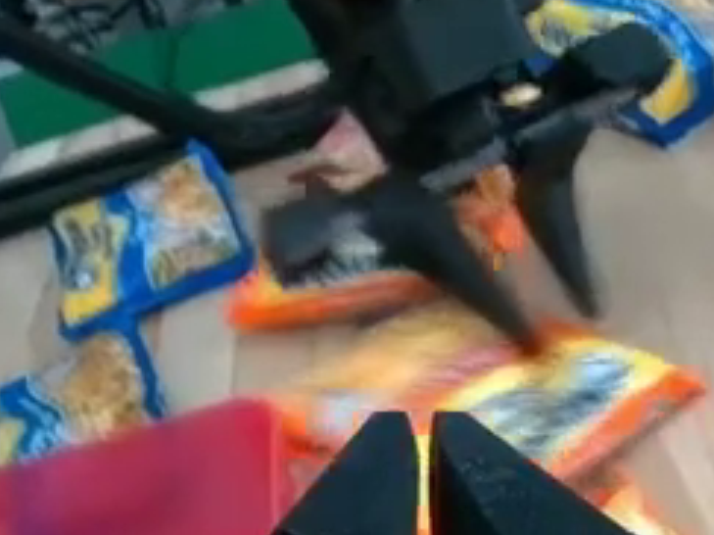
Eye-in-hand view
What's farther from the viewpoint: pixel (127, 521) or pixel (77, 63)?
Pixel (77, 63).

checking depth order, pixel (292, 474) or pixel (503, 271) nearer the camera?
Pixel (292, 474).

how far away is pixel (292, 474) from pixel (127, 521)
Around 3.1 inches.

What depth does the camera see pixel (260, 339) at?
Around 19.3 inches.

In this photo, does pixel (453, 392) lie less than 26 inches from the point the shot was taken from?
Yes.

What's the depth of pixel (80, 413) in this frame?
Around 16.9 inches.

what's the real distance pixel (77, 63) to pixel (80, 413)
Around 12.2 inches.

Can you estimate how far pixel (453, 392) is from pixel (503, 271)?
Around 4.8 inches.

